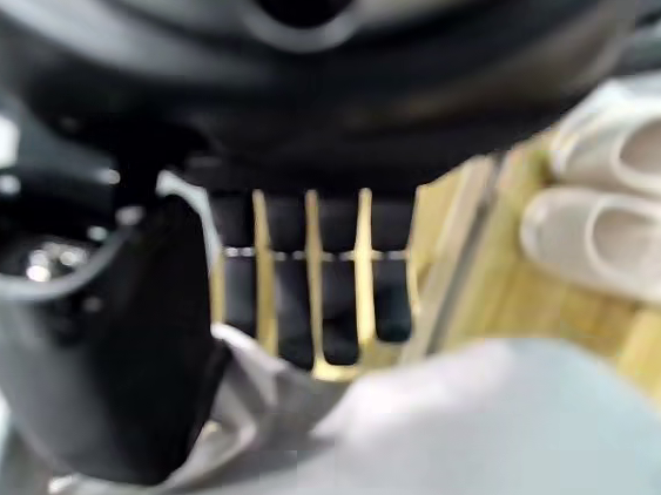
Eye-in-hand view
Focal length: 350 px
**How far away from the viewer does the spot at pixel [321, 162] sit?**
about 67 millimetres

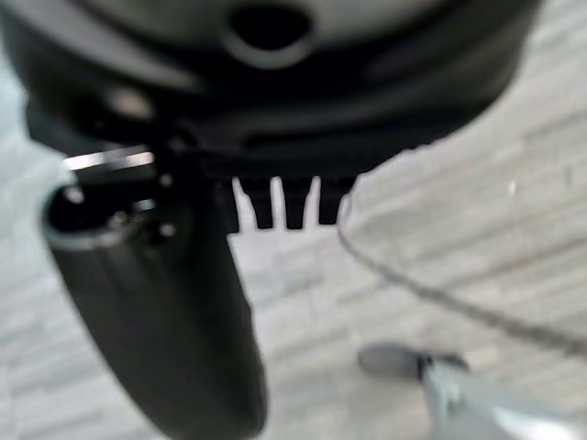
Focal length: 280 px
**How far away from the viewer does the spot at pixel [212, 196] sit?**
about 76 millimetres

